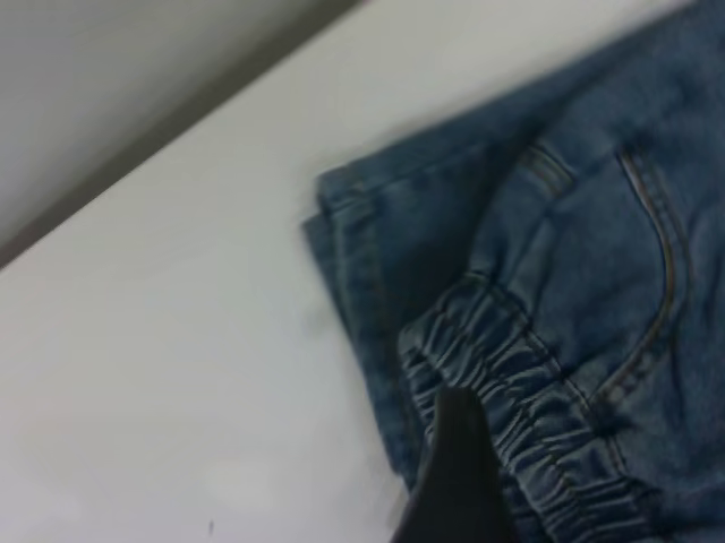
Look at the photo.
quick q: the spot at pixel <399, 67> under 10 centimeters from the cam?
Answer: no
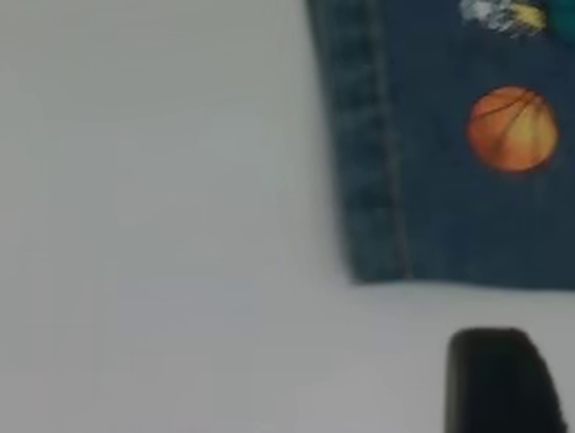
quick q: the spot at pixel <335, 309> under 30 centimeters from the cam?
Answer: no
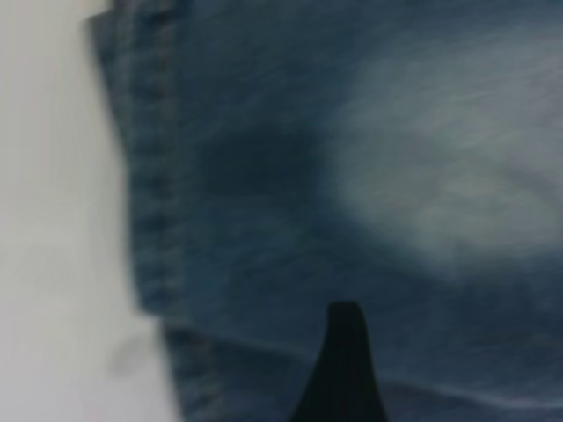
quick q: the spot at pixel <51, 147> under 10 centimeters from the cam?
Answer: no
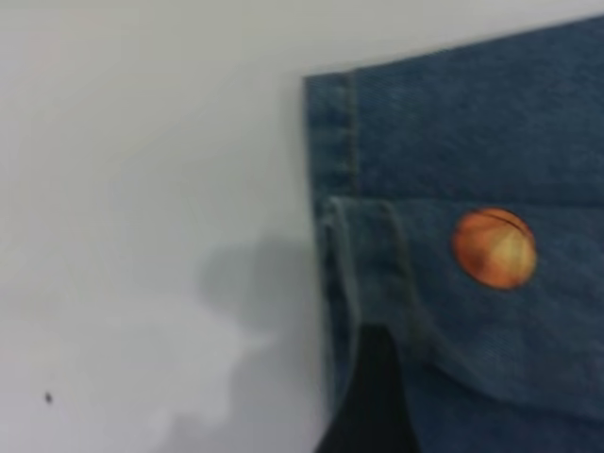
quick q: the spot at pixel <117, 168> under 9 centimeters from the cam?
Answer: no
